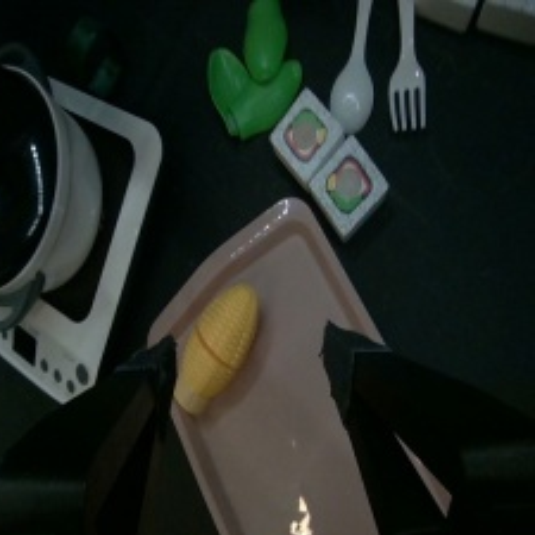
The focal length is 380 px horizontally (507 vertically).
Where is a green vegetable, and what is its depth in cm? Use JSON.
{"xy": [257, 72], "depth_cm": 27.3}
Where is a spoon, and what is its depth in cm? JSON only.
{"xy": [357, 72], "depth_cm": 25.9}
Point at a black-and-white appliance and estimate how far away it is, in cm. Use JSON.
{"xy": [139, 177], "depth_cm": 27.5}
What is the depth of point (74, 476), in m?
0.071
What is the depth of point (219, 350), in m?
0.248
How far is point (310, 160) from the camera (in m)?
0.249
